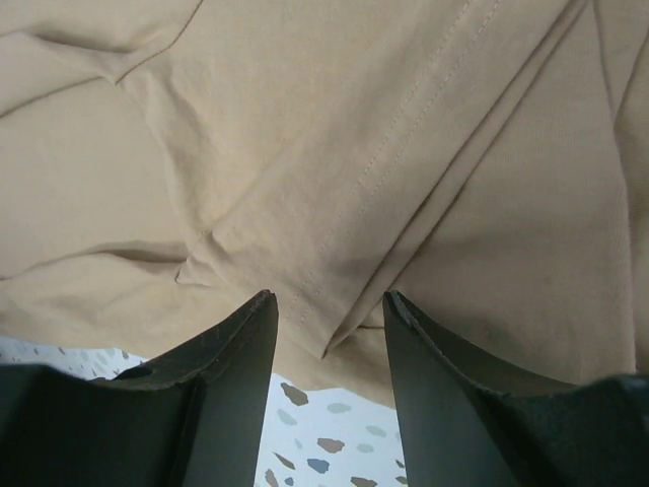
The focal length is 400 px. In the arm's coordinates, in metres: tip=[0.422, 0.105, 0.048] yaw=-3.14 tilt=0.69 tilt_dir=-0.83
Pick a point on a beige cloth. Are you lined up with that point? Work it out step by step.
Beige cloth: pixel (206, 152)
Where the gripper would land if it went straight down: (362, 269)
Gap right in the image ≈ -0.081 m
Gap up in the image ≈ 0.044 m
Image right, in the arm's axes = (cos(yaw), sin(yaw)) = (cos(-3.14), sin(-3.14)) = (-1.000, -0.002)
Image up, in the arm's axes = (-sin(yaw), cos(yaw)) = (0.002, -1.000)
Move = gap right * image right + gap up * image up = -0.081 * (-1.000, -0.002) + 0.044 * (0.002, -1.000) = (0.081, -0.044) m
Goal = tip + move = (0.422, 0.105) + (0.081, -0.044) = (0.503, 0.061) m
Distance to move = sqrt(0.081^2 + (-0.044)^2) = 0.092 m
Lined up (within 0.02 m)? 0.092 >= 0.02, so no
